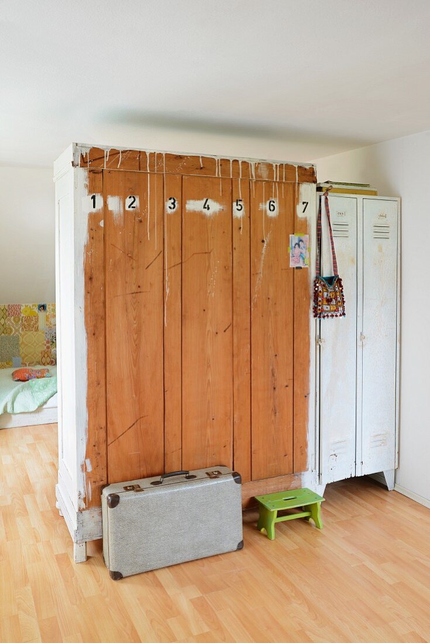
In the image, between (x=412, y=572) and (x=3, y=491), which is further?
(x=3, y=491)

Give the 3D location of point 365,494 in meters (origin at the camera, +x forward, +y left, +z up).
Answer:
(3.84, -1.05, -1.21)

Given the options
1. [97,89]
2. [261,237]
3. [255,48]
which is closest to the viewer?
[255,48]

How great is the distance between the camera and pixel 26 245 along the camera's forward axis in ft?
19.0

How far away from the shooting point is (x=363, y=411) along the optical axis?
3.73 m

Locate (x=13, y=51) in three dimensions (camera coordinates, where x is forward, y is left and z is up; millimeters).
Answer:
(2270, 832, 1115)

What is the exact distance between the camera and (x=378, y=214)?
12.1 feet

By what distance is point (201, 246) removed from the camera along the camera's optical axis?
3162 mm

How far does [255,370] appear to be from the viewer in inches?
132

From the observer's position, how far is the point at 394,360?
3822 millimetres

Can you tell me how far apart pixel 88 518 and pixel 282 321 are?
159 cm

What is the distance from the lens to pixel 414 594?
8.68 ft

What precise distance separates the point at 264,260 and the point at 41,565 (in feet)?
6.87

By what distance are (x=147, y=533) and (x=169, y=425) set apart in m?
0.60

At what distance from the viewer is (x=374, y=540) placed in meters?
3.18

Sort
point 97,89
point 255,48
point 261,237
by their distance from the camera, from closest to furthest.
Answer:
1. point 255,48
2. point 97,89
3. point 261,237

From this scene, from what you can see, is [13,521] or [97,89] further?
[13,521]

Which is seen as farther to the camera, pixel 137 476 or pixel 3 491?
pixel 3 491

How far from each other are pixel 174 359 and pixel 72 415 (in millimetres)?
637

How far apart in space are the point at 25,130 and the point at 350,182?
238 cm

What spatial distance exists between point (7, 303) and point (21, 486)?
2.58 meters

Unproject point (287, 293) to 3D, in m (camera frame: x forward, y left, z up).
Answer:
(3.42, -0.45, 0.17)

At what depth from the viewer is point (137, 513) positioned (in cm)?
279
